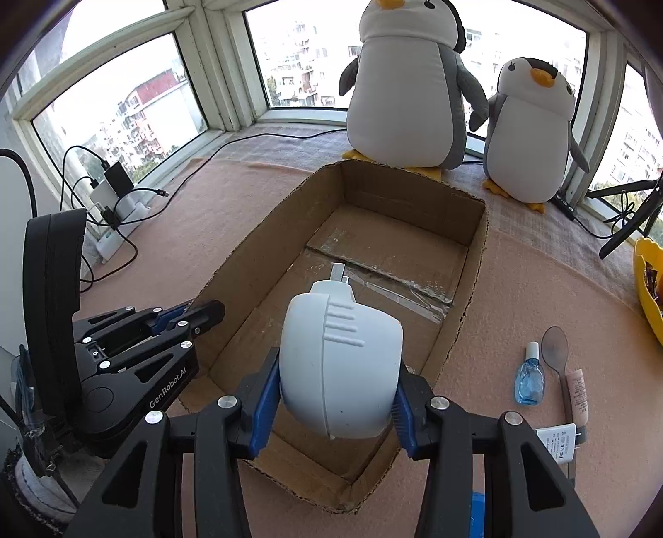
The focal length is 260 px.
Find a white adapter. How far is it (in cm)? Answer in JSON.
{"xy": [339, 359], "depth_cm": 8.8}
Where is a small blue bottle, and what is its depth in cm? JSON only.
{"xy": [530, 378], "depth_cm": 15.4}
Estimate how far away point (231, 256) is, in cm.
18.9
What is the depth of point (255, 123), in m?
0.512
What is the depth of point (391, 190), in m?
0.245
